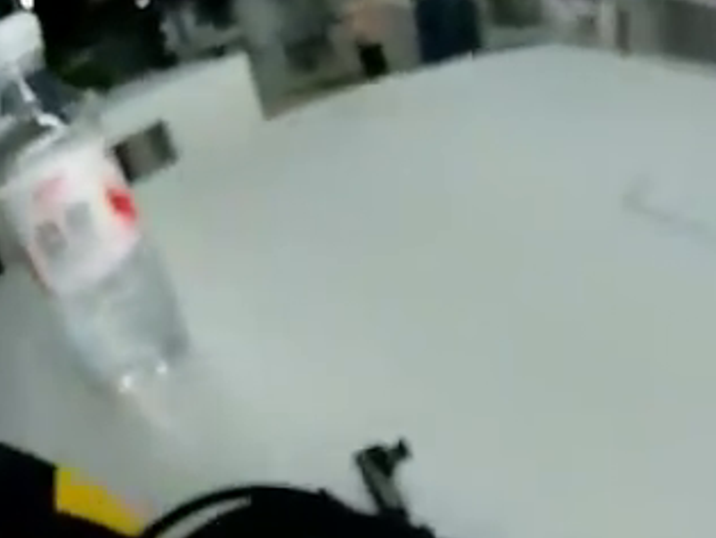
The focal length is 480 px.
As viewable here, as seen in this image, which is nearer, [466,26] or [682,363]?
[682,363]

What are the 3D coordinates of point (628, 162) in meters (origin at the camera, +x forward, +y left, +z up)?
(0.316, -0.194, 0.089)

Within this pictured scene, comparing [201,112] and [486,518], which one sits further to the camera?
[201,112]

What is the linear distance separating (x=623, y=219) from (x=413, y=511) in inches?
8.15

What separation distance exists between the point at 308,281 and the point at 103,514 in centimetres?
15.4

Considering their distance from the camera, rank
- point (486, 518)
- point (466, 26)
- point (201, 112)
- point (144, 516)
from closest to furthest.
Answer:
point (486, 518), point (144, 516), point (201, 112), point (466, 26)

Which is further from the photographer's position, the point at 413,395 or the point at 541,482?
the point at 413,395

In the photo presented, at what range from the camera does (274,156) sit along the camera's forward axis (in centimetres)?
44.9

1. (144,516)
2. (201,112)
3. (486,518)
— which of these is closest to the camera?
(486,518)

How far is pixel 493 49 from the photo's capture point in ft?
8.283

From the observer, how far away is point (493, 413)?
0.510ft

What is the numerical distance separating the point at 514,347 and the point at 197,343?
0.147 metres

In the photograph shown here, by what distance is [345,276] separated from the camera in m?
0.246

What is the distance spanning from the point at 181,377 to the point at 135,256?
0.058 meters

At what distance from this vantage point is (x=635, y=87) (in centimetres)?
51.7

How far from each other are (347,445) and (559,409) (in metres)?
0.075

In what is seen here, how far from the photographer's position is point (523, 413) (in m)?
0.153

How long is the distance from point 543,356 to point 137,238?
17.3 cm

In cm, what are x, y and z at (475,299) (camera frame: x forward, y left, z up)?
(21.0, -5.2, -1.3)

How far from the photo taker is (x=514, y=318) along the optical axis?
195 mm

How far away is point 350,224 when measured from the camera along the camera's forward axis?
0.965 ft

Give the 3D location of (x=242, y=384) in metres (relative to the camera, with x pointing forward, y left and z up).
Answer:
(0.195, 0.049, -0.046)

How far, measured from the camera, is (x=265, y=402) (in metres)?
0.183
